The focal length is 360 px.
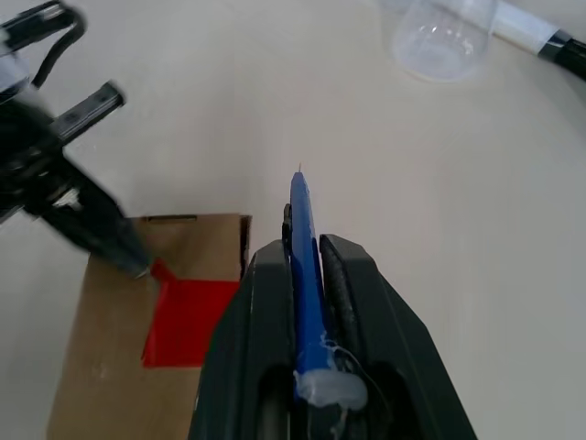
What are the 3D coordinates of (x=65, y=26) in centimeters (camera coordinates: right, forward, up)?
(-10.2, 16.4, 8.8)

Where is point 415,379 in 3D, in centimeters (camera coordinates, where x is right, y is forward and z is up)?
(2.0, 5.6, -2.5)

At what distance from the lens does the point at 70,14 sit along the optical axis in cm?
16.4

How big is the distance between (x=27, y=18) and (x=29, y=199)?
84 millimetres

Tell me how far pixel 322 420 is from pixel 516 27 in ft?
1.65

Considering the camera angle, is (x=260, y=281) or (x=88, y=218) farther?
(x=88, y=218)

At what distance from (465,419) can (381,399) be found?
1.2 cm

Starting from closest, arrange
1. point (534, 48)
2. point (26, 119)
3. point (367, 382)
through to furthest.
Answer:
1. point (367, 382)
2. point (26, 119)
3. point (534, 48)

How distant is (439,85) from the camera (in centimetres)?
37.2

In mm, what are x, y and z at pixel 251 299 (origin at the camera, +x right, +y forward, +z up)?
(-7, 67, -15)

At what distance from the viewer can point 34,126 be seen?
0.17 m

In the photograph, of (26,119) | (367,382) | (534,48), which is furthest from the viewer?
(534,48)

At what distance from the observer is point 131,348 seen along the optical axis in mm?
176

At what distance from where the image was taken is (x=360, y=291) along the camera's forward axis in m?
0.07

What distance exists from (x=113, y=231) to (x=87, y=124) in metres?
0.06

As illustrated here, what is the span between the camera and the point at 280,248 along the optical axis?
8.3cm

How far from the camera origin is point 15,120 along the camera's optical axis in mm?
158

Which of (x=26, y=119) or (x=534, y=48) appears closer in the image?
(x=26, y=119)

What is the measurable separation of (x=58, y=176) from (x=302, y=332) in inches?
6.99

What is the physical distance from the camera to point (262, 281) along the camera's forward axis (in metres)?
0.07

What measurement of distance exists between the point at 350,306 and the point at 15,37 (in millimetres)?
180

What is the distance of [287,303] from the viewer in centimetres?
6.5

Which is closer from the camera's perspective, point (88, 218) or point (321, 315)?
point (321, 315)
